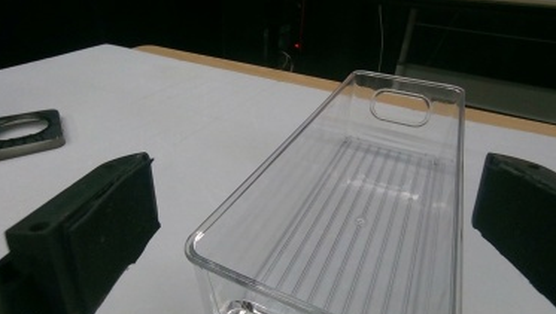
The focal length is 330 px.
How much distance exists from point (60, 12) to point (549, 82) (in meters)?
2.05

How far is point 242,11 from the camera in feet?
5.01

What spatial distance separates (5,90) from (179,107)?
0.25 metres

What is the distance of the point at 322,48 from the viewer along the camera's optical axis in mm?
1959

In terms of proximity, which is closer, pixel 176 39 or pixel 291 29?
pixel 176 39

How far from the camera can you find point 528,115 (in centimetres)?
147.9

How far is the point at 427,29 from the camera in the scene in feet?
5.11

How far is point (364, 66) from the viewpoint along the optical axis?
5.835 ft

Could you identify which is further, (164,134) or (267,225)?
(164,134)

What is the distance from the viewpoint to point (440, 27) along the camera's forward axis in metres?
1.52

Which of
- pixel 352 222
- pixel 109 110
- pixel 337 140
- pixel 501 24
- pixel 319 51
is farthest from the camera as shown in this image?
pixel 319 51

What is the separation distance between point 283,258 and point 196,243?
0.10 m

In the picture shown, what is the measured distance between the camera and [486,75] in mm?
1529

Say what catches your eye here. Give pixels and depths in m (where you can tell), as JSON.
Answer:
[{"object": "phone case", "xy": [12, 136], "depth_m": 0.340}, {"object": "clear bin", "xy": [343, 220]}]

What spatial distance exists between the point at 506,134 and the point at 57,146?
49.1cm

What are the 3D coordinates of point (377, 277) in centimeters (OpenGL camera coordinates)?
(6.4, -7.7, -20.6)

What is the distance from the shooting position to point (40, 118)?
35.5cm

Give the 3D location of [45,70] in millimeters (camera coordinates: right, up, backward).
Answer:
(-365, 136, -514)
